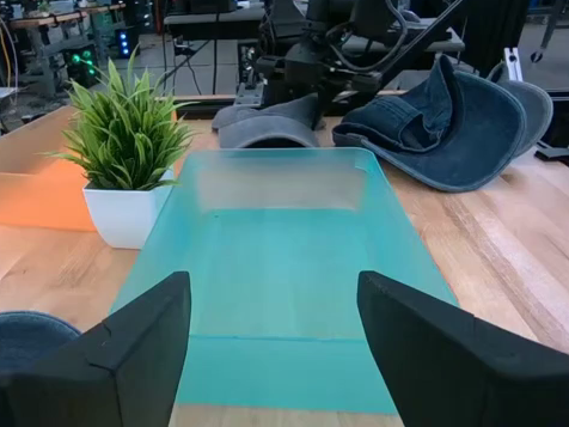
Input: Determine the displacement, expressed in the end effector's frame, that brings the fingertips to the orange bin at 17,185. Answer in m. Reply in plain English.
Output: Using the gripper's own axes, the move from the fingertips to the orange bin at 17,185 is 0.228 meters to the left, 0.048 meters down and 0.274 meters forward.
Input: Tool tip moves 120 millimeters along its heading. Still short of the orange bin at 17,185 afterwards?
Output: yes
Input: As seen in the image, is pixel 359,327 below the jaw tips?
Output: Yes.
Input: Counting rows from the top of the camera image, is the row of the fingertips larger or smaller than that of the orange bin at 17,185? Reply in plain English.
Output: The row number is larger for the fingertips.
